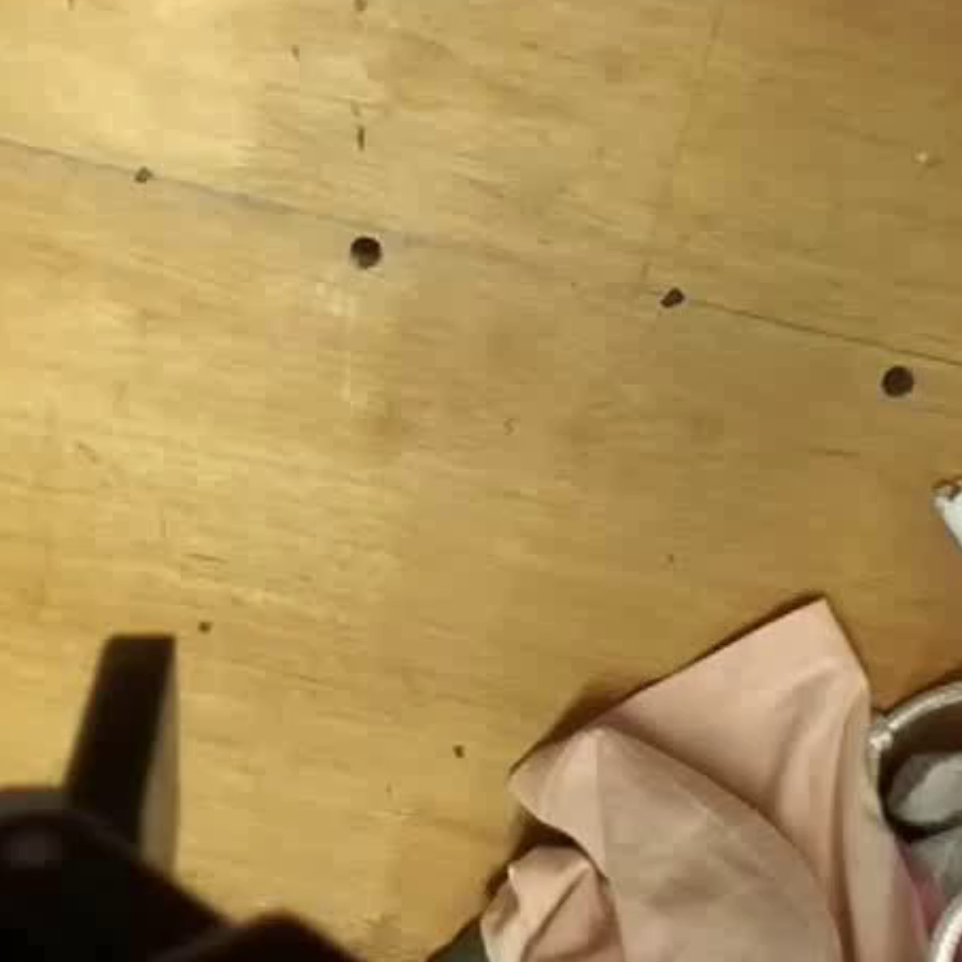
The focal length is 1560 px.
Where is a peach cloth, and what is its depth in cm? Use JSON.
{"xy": [718, 918], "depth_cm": 42.8}
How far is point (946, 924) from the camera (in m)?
0.412
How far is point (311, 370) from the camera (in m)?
0.479
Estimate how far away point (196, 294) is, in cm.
47.6
